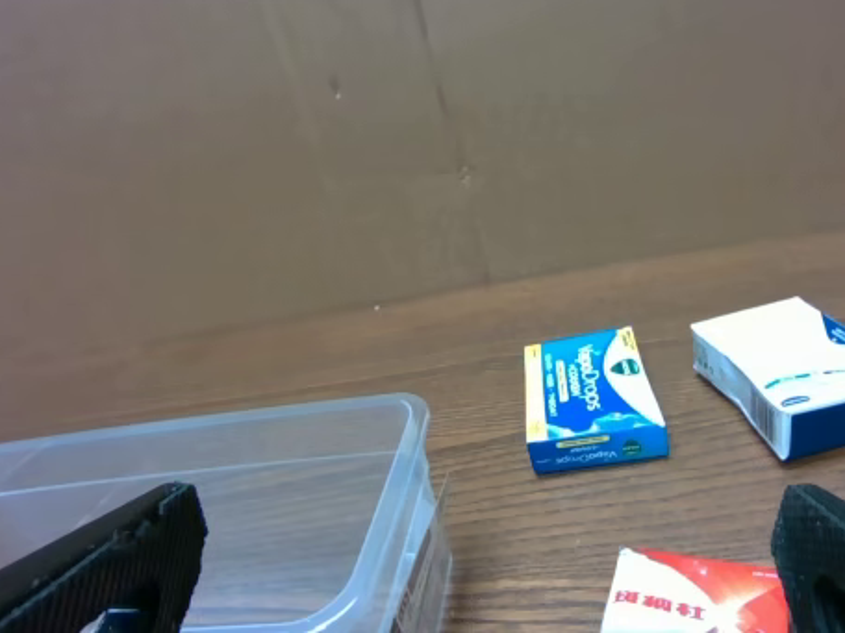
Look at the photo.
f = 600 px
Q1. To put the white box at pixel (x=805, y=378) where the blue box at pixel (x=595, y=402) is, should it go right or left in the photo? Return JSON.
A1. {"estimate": "left"}

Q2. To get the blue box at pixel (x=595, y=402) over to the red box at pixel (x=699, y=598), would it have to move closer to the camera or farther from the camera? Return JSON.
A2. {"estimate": "closer"}

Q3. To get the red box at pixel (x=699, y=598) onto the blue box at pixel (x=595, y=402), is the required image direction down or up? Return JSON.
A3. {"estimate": "up"}

